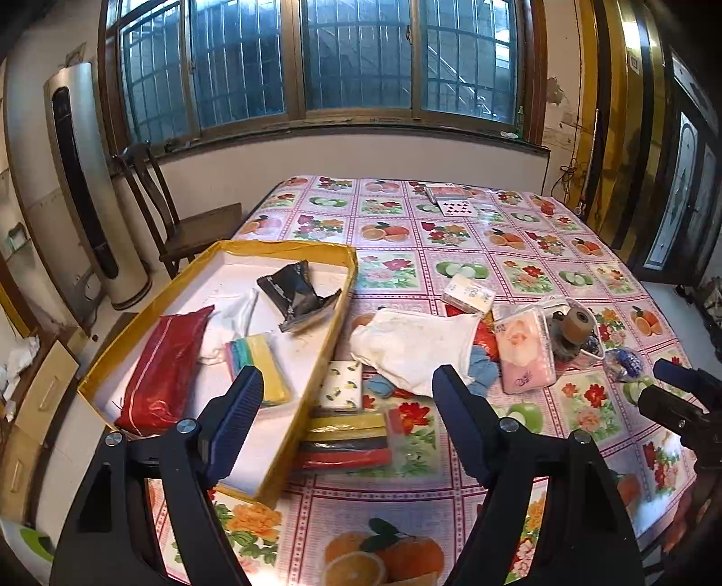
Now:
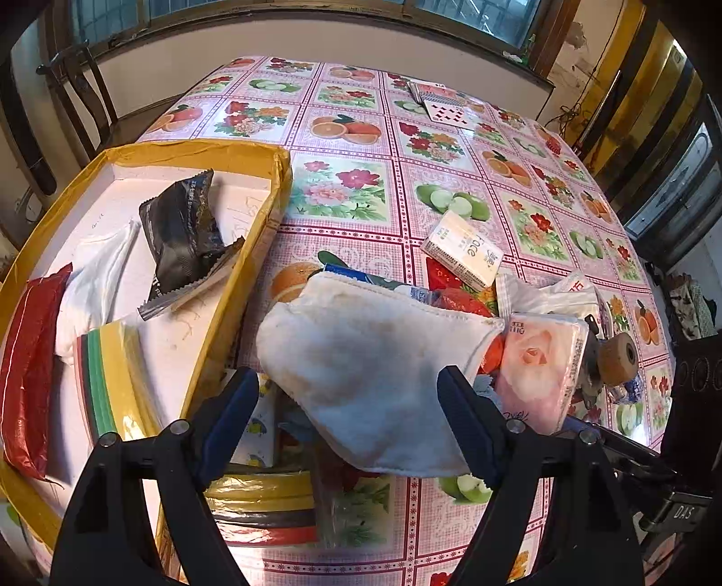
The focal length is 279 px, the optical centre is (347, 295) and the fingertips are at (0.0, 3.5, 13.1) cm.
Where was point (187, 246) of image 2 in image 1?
[310, 293]
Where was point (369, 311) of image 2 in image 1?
[410, 323]
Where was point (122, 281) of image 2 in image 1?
[252, 319]
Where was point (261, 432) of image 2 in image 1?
[353, 388]
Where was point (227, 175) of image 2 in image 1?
[315, 264]
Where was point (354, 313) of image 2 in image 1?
[403, 325]
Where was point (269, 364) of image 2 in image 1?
[359, 350]
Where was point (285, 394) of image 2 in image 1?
[367, 367]
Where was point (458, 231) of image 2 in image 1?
[463, 284]
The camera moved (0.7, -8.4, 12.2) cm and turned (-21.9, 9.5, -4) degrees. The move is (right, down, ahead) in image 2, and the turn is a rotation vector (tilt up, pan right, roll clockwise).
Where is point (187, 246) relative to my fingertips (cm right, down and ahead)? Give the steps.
Match in image 1: (310, 293)
Lens distortion: too large to triangulate
Estimated depth ≈ 13.1 cm
Right of the camera ≈ -8.6 cm
Down from the camera ≈ -2.7 cm
From the fingertips = (right, down, depth) − fingertips = (-8.6, -2.7, 13.1) − (0.0, 3.5, 13.1) = (-8.6, -6.2, 0.0) cm
Is that point where the fingertips would close? no
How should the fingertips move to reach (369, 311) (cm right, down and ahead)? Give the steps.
Match in image 1: (410, 323)
Lens distortion: small
With the camera's turn undone = (410, 323) rotated by (21.9, -9.5, 4) degrees = (365, 217)
Parallax in y = 217 − 311 = -94 px
Pixels from centre = 217 − 295 = -78 px
Depth = (focal length × move down − pixels from centre × move ahead) ÷ parallax = (279 × (-8.4) − (-78) × 12.2) ÷ (-94) = (-2343.6 − (-951.6)) ÷ (-94) = -1392 ÷ (-94) = 14.8 cm
Right of the camera = (x − centre x) × depth ÷ focal length = (369 − 347) × 14.8 ÷ 279 = 1.2 cm
Down from the camera = (y − centre y) × depth ÷ focal length = (311 − 295) × 14.8 ÷ 279 = 0.8 cm
From the fingertips = (right, down, depth) − fingertips = (1.2, 0.8, 14.8) − (0.0, 3.5, 13.1) = (1.2, -2.7, 1.7) cm
Is that point where the fingertips would close? no
